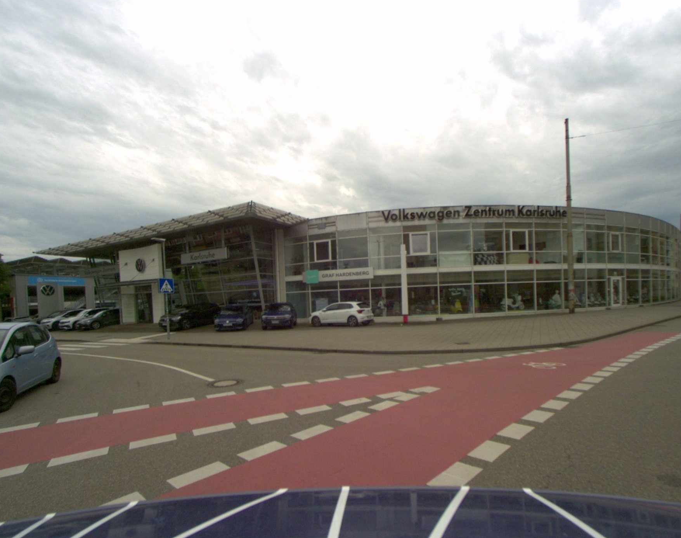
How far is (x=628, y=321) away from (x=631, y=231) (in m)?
15.2

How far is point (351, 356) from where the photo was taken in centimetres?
1150

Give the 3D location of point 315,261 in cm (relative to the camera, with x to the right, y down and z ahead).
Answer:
(-168, -44, 2478)

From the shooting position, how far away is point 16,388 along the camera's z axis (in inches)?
248

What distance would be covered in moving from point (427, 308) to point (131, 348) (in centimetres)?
1727

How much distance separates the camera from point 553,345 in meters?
11.0

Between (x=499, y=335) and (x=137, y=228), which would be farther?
(x=137, y=228)

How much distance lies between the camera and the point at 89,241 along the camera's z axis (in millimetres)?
29434

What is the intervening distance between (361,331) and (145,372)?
34.7ft

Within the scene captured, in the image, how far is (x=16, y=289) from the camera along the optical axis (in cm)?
4990

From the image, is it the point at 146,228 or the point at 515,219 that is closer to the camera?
the point at 515,219

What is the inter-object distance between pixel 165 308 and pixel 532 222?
27126 millimetres

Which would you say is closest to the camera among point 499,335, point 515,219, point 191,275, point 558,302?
point 499,335

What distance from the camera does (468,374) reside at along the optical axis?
7.61 m

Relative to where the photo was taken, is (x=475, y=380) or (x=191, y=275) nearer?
(x=475, y=380)

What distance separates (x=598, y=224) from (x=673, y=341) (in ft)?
54.3

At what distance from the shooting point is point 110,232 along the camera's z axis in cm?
2607

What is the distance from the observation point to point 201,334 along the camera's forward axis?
20.7 m

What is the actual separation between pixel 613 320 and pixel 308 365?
16.6 metres

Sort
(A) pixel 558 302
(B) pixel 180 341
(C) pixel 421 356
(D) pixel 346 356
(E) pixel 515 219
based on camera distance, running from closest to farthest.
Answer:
(C) pixel 421 356, (D) pixel 346 356, (B) pixel 180 341, (E) pixel 515 219, (A) pixel 558 302

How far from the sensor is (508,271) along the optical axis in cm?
2343

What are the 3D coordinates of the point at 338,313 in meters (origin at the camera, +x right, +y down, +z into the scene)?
(-0.08, 2.65, 20.52)

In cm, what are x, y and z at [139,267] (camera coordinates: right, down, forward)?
(-1587, -2, 2853)
